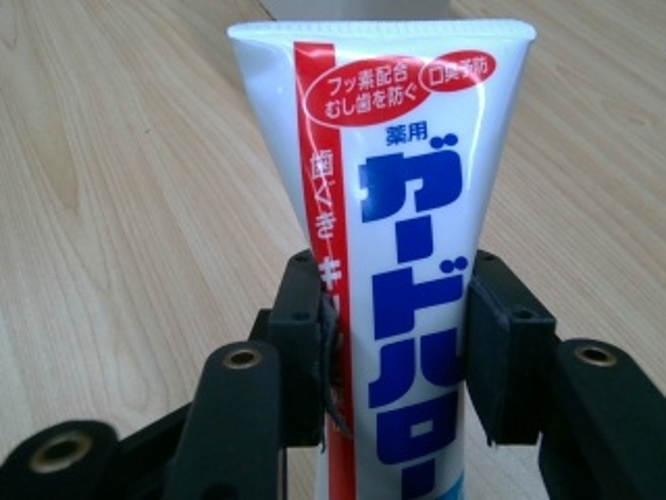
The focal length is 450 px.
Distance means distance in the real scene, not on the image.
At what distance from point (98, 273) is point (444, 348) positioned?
0.17m

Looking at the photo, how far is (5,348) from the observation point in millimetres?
181

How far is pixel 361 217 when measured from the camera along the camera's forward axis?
0.08m

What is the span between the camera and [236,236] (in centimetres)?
21.2

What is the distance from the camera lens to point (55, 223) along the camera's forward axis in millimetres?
213

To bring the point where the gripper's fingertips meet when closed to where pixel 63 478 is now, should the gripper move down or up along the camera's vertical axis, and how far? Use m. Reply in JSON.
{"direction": "down", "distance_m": 0.017}

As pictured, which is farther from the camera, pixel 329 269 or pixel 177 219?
pixel 177 219

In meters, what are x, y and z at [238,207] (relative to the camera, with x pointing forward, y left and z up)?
(0.221, 0.045, 0.021)

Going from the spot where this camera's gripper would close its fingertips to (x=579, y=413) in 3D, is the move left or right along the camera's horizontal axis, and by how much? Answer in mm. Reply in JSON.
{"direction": "right", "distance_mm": 19}

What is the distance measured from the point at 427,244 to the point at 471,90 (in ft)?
0.09

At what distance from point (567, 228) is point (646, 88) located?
0.466ft

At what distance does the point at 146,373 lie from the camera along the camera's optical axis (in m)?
0.18

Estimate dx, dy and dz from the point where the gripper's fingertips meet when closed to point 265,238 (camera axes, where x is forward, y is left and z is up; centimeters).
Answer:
(10.0, 4.5, 1.4)

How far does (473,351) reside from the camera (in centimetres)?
8.4

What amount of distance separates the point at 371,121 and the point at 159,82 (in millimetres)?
238

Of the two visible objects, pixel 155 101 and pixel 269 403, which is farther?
pixel 155 101

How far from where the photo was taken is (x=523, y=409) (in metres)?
0.07

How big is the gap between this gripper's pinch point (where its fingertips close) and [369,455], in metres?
0.04

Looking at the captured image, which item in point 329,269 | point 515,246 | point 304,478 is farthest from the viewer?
point 515,246

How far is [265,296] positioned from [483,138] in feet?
0.45

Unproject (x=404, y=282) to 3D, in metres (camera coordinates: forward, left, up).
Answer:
(0.081, -0.013, -0.006)

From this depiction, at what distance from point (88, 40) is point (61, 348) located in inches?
8.14

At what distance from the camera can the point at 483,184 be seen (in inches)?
3.09

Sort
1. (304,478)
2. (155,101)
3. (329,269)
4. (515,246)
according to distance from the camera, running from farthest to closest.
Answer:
(155,101), (515,246), (304,478), (329,269)

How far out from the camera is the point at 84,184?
0.741ft

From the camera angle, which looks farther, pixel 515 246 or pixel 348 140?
pixel 515 246

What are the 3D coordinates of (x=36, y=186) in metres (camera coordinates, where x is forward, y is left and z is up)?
(0.224, 0.144, 0.031)
